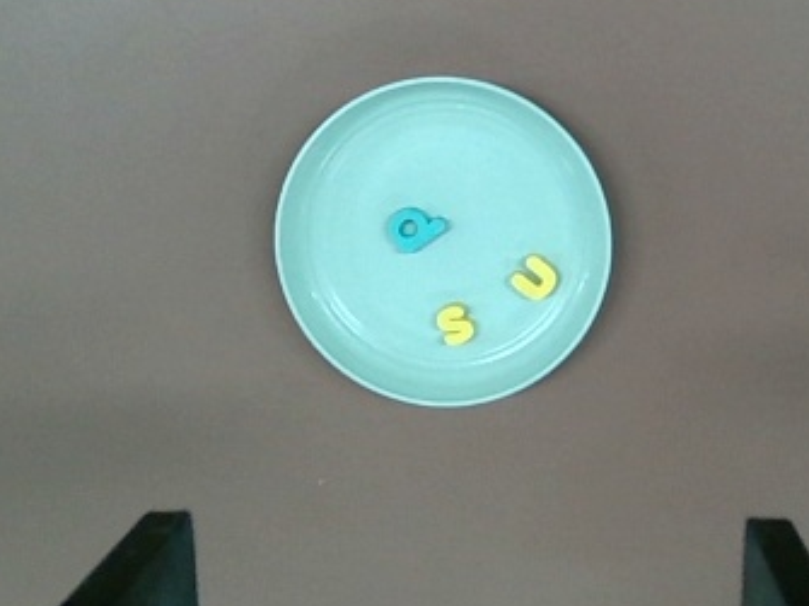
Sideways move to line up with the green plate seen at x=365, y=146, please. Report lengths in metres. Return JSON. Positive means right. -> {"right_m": -0.089}
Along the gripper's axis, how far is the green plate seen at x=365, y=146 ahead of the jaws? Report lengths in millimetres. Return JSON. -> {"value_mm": 402}
